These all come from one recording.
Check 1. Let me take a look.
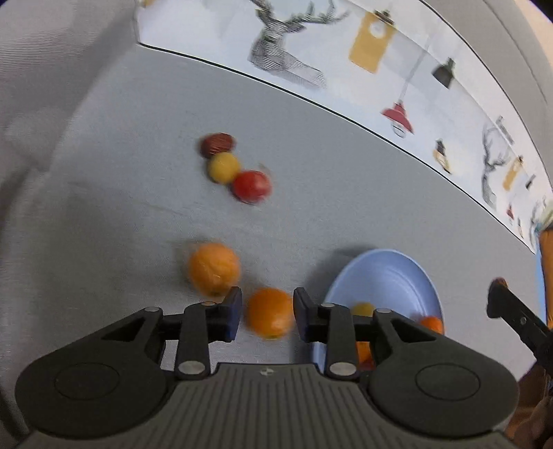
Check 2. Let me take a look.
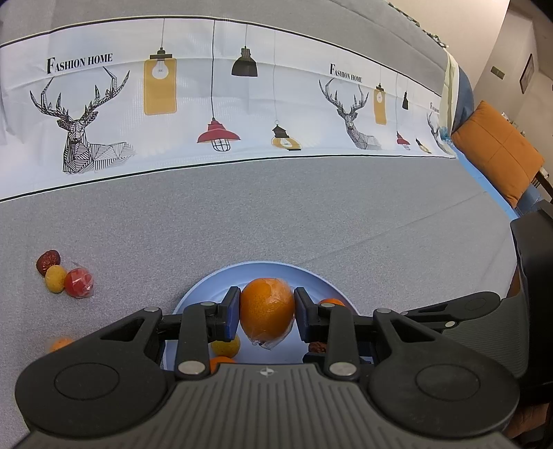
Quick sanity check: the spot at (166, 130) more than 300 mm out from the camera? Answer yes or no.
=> Yes
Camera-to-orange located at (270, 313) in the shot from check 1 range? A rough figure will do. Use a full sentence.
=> The orange located at (270, 313) in the shot from check 1 sits 169 mm from the camera.
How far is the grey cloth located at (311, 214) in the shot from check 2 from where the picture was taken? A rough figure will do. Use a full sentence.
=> Along the camera's viewing axis, the grey cloth located at (311, 214) in the shot from check 2 is 378 mm out.
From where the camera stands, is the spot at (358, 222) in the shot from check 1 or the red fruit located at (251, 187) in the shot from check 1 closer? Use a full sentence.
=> The spot at (358, 222) in the shot from check 1 and the red fruit located at (251, 187) in the shot from check 1 differ in depth, and the closer of them is the red fruit located at (251, 187) in the shot from check 1.
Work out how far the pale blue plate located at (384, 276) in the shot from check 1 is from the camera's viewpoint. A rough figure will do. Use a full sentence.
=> The depth at the pale blue plate located at (384, 276) in the shot from check 1 is 258 mm.
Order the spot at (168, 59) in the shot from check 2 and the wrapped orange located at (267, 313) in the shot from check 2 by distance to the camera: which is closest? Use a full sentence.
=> Between the spot at (168, 59) in the shot from check 2 and the wrapped orange located at (267, 313) in the shot from check 2, the one more in the foreground is the wrapped orange located at (267, 313) in the shot from check 2.
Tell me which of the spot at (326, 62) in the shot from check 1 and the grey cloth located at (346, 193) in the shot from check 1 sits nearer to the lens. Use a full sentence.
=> Comparing the spot at (326, 62) in the shot from check 1 and the grey cloth located at (346, 193) in the shot from check 1, the smaller distance from the camera belongs to the grey cloth located at (346, 193) in the shot from check 1.
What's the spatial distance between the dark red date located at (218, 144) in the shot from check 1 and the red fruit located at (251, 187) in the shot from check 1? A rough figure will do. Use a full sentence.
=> The distance of the dark red date located at (218, 144) in the shot from check 1 from the red fruit located at (251, 187) in the shot from check 1 is about 52 mm.
